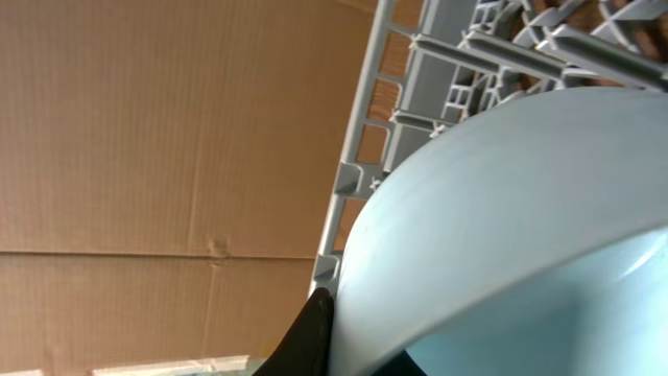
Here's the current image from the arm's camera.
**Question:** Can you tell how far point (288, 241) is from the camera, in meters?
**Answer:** 0.538

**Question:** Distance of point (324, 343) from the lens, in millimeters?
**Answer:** 67

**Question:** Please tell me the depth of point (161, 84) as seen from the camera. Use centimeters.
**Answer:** 39.7

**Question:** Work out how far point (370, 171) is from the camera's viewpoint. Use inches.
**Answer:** 12.5

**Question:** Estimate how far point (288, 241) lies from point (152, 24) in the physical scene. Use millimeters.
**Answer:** 339

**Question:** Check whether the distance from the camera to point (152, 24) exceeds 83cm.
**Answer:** no

